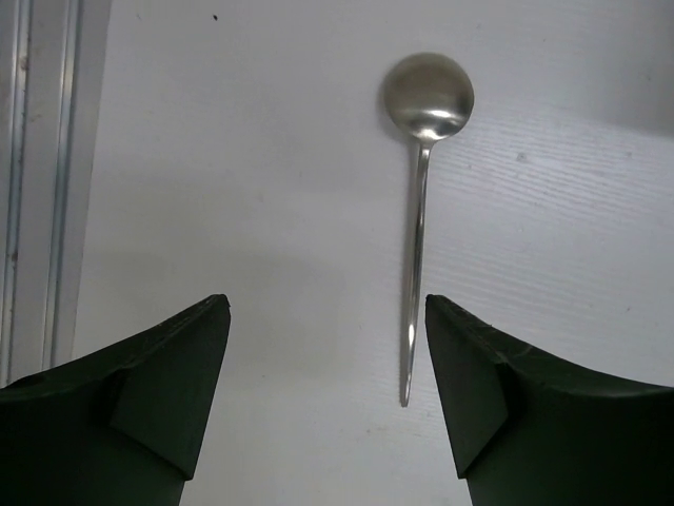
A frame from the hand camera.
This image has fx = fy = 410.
(1) Is the silver spoon beyond where the jaws end up after a 2 in advance along their pointing direction?
Solution: Yes.
(2) Is the silver spoon to the gripper's left or to its right?
Solution: Right.
